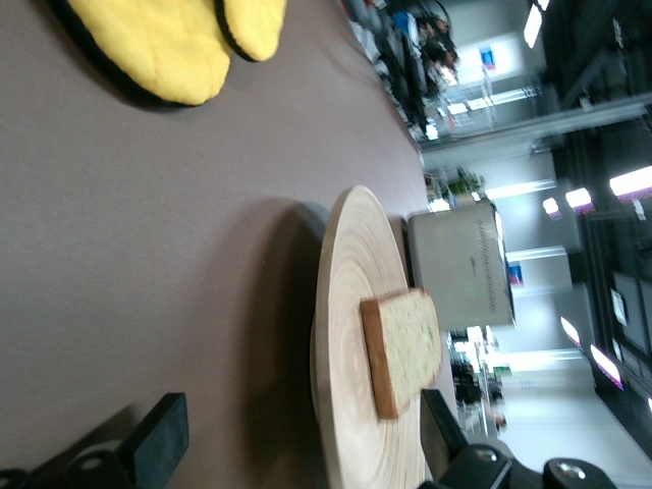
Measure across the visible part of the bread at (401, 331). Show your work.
Actual size ≈ 10.6 cm
Endpoints: (395, 293), (412, 398)
Apparent size = √((412 − 395)² + (398 − 293)²) = 106 px
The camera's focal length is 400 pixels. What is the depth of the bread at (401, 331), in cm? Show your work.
Depth = focal length × actual size / apparent size = 400 × 10.6 / 106 = 40.0 cm
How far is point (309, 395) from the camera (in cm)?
27.4
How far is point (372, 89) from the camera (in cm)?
70.7
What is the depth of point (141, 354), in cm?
14.6
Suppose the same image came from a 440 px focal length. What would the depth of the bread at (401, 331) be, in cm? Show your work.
Depth = focal length × actual size / apparent size = 440 × 10.6 / 106 = 44.0 cm
